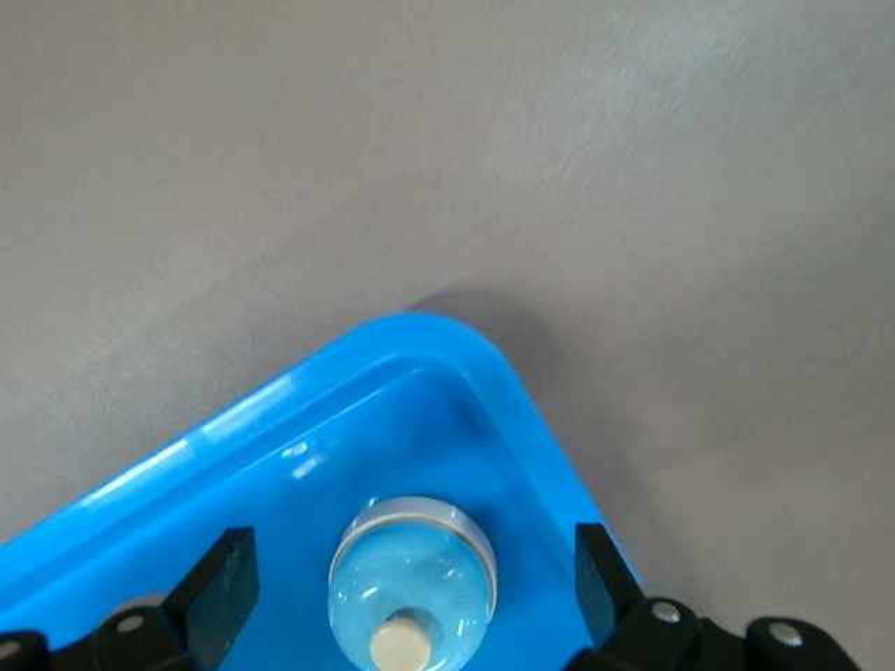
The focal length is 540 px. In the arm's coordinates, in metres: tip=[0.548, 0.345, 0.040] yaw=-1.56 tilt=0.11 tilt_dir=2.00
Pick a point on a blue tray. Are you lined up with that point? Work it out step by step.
Blue tray: pixel (409, 406)
Going straight down, the gripper lands at: (432, 476)
Offset right in the image ≈ -0.008 m
Offset up in the image ≈ 0.028 m
Image right, in the arm's axes = (cos(yaw), sin(yaw)) = (cos(-1.56), sin(-1.56)) = (0.011, -1.000)
Image up, in the arm's axes = (-sin(yaw), cos(yaw)) = (1.000, 0.011)
Move = offset right · image right + offset up · image up = -0.008 · (0.011, -1.000) + 0.028 · (1.000, 0.011) = (0.028, 0.008) m
Target = tip + move = (0.548, 0.345) + (0.028, 0.008) = (0.576, 0.353) m
Length of the move = √(0.028² + 0.008²) = 0.029 m
Lined up (within 0.02 m)? 0.029 ≥ 0.02, so no
